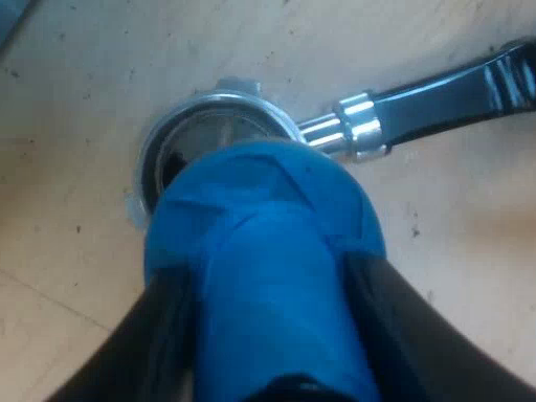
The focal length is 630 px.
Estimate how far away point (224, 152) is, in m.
0.129
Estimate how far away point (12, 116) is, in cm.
24.2
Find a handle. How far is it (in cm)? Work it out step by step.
Location: (518, 80)
Endpoints: (462, 66), (477, 121)
Size in the image = sqrt((477 - 462)^2 + (121 - 66)^2) = 57 px
Physical size ≈ 2.1 cm
Distance from the camera = focal length * physical size / size in the image = 630 * 2.1 / 57 = 23.2 cm
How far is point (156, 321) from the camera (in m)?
0.094
